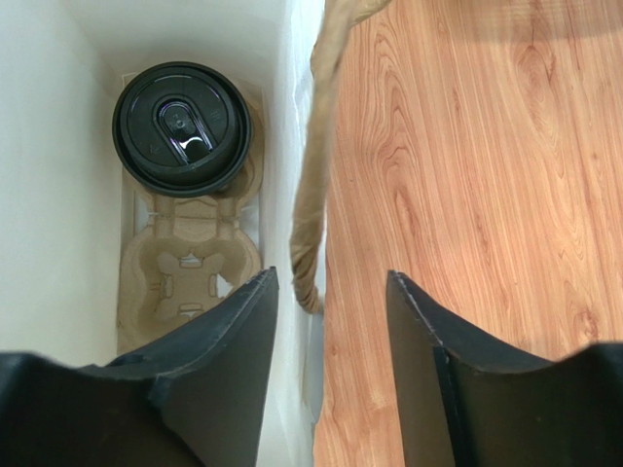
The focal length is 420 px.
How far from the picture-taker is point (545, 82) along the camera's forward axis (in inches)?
17.90

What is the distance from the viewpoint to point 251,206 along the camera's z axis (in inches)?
14.25

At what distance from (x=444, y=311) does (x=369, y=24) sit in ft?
1.289

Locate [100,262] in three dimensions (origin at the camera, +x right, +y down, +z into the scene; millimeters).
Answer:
(-157, 21, 319)

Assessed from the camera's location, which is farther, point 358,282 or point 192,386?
point 358,282

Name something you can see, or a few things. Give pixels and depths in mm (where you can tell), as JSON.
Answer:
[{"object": "pulp cup tray", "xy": [187, 268], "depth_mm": 348}, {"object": "paper handle", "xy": [311, 195]}, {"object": "takeout coffee", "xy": [181, 128], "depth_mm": 267}]

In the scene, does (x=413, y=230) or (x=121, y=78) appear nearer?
(x=121, y=78)

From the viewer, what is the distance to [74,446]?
0.043 metres

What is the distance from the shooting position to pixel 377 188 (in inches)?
16.34

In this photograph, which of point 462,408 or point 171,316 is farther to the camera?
point 171,316

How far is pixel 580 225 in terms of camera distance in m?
0.457

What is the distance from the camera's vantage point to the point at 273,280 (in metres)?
0.143

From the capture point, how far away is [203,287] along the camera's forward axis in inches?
13.94

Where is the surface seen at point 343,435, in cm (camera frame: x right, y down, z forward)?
(3.1, 19.3, 40.0)

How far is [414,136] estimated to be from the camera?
42.4cm

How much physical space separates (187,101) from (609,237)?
0.473m

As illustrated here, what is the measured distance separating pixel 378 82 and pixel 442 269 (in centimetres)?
20.2

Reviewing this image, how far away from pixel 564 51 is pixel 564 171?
5.49 inches
